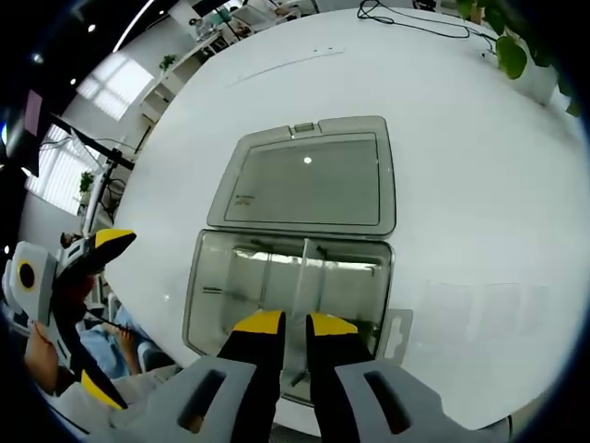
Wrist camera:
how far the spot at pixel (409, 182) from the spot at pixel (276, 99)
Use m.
It's about 0.240 m.
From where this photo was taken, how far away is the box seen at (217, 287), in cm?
I'd estimate 18.1 cm.
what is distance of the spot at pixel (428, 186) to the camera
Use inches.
I'd say 5.6 in.
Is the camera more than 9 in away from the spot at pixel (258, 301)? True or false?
false
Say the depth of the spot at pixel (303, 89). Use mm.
249 mm or so.
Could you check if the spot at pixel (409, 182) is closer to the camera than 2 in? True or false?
false
